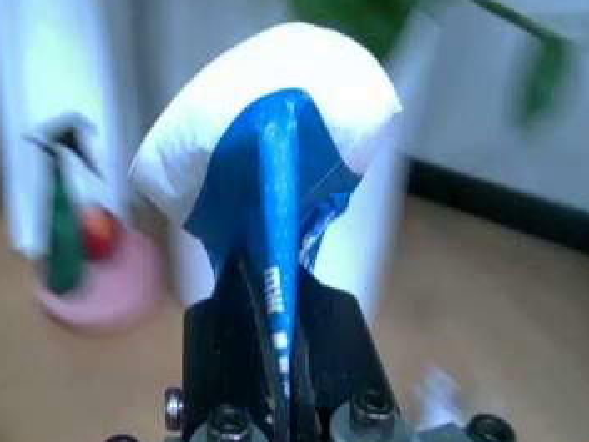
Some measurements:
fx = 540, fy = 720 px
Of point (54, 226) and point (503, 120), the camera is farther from point (503, 120).
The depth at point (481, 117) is 1.11 m.
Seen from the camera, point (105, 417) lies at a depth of 0.70 m.
